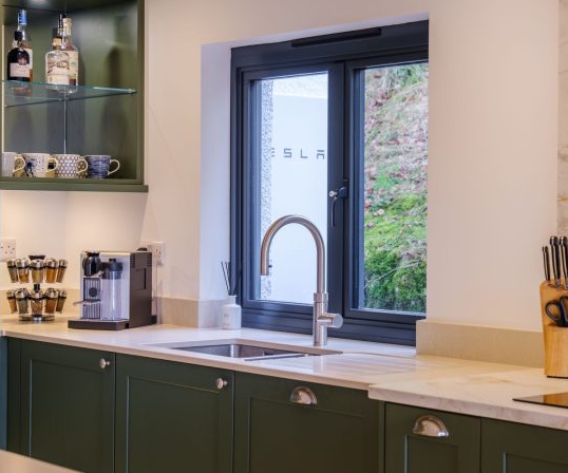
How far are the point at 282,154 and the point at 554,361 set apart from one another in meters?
1.64

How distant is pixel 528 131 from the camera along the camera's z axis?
3.11m

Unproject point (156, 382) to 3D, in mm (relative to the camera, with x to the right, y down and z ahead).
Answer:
(-395, 454, 3411)

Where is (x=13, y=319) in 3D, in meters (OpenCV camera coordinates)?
(-1.07, 0.33, 4.34)

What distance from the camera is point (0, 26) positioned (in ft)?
12.8

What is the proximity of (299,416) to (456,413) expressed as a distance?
2.04 ft

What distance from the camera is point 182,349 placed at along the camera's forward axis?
12.1 ft

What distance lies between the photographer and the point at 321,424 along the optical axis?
290 centimetres

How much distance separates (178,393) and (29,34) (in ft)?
6.12

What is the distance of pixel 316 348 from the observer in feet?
11.5

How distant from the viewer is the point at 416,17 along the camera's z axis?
3.50 meters

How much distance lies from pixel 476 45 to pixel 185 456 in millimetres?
1504

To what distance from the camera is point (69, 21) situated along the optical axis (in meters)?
4.27

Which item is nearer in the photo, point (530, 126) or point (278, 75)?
point (530, 126)

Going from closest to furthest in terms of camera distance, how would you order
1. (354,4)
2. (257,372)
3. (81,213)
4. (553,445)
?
(553,445) → (257,372) → (354,4) → (81,213)

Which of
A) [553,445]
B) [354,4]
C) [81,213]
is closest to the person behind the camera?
[553,445]

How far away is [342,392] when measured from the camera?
9.31 feet

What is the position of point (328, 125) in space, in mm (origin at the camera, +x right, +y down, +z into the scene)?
(159, -395, 3901)

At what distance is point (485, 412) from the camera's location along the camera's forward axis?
2.37 meters

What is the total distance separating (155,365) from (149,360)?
0.12ft

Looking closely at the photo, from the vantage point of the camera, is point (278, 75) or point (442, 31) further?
point (278, 75)

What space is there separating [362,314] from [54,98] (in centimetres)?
159
